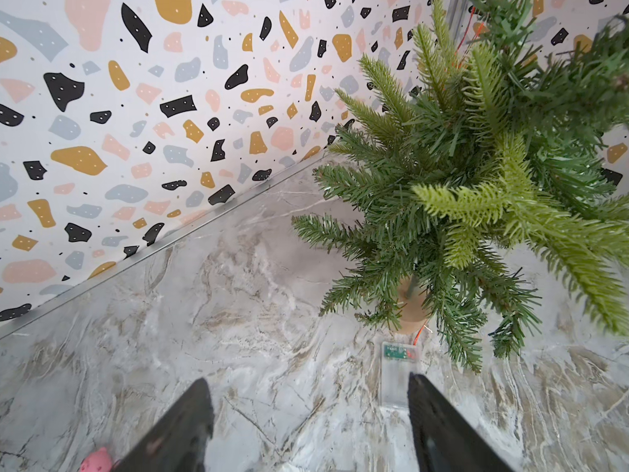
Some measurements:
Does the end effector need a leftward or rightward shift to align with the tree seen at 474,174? right
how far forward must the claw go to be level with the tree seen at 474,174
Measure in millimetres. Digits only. 106
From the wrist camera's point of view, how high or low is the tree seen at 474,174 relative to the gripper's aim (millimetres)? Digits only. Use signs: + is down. -39
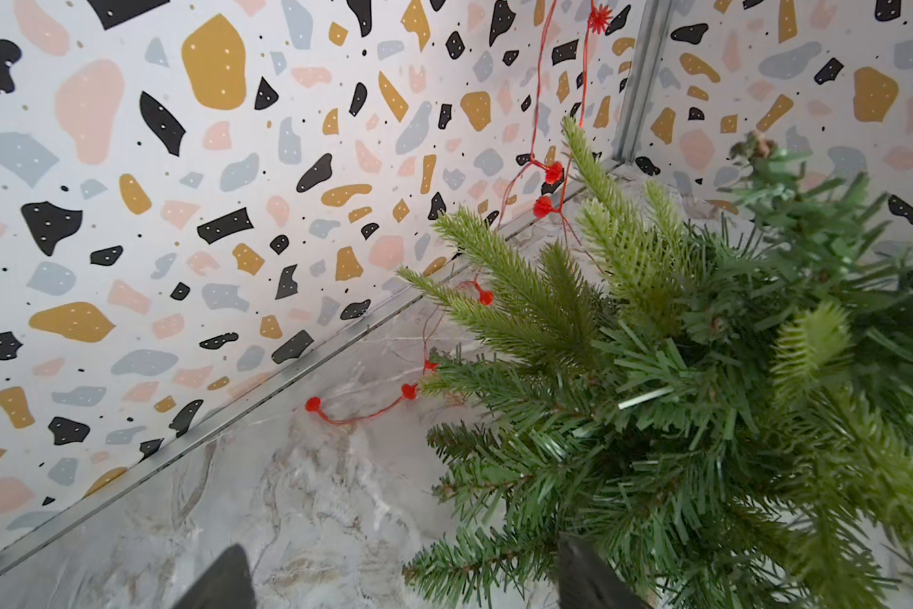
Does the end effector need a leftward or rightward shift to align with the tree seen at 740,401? right
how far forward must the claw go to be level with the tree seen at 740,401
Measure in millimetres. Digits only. 51
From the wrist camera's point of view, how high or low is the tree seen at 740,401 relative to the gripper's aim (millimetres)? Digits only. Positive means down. -2
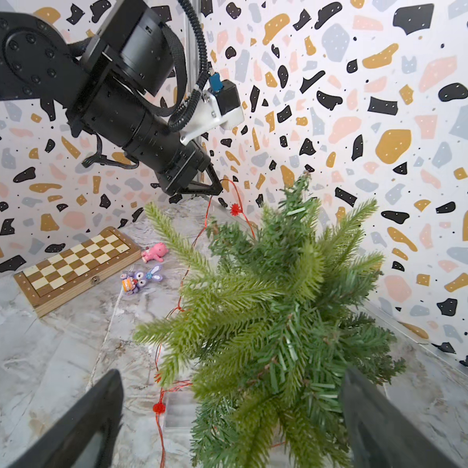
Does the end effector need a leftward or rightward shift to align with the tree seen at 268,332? right
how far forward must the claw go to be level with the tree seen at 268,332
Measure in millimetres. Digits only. 93
